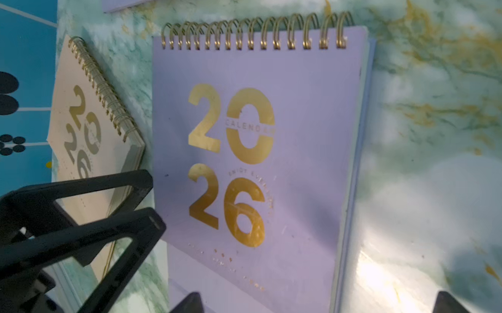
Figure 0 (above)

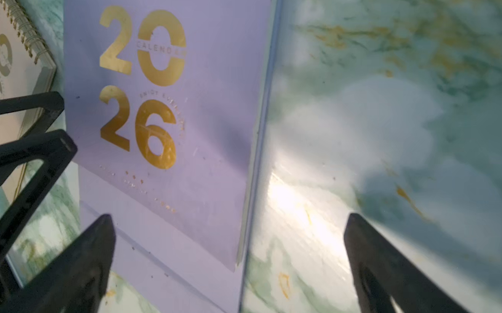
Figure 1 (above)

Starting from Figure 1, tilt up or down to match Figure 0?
up
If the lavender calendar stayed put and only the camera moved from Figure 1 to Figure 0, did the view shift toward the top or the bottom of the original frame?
the top
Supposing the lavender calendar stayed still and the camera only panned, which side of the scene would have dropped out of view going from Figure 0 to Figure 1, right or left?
left
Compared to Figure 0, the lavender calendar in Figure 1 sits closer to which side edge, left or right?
left
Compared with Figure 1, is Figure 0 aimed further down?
no
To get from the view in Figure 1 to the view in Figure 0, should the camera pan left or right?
left
